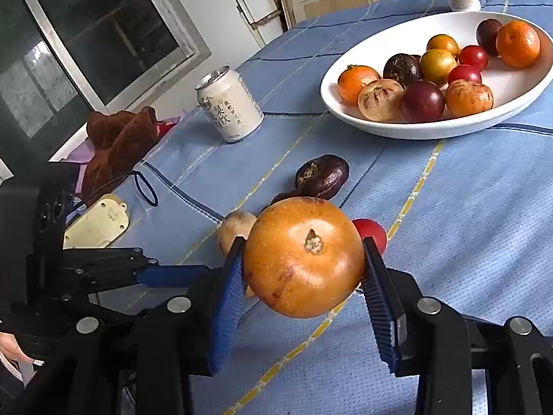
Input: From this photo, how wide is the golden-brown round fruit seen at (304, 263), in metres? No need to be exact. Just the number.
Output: 0.04
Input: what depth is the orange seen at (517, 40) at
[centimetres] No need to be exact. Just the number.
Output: 24
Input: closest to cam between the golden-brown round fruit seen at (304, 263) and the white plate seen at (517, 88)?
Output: golden-brown round fruit
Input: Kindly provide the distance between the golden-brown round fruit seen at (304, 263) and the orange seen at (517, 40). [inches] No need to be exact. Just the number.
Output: 11
